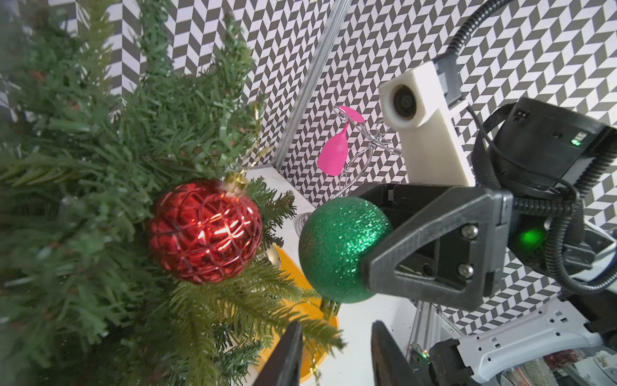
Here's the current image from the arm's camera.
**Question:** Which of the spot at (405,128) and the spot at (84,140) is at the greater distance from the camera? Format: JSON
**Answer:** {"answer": "spot at (405,128)"}

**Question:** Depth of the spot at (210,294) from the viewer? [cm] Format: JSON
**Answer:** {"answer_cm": 13.2}

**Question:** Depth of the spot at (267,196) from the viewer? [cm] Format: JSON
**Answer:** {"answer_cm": 17.6}

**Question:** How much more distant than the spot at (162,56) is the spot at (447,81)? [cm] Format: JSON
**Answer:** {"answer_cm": 2.5}

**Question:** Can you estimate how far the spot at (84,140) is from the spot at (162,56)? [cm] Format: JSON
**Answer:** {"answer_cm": 5.7}

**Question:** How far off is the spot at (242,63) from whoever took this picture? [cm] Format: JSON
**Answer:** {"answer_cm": 12.1}

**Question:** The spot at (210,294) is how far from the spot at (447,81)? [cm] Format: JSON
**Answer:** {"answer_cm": 20.0}

